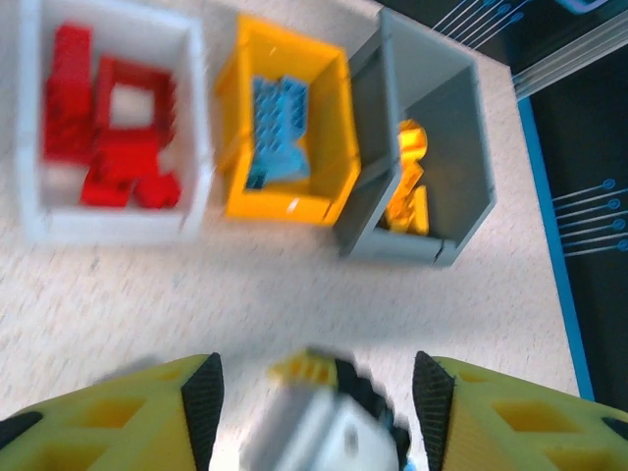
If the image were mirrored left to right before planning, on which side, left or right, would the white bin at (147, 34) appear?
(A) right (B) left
A

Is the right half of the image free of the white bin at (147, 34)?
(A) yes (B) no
A

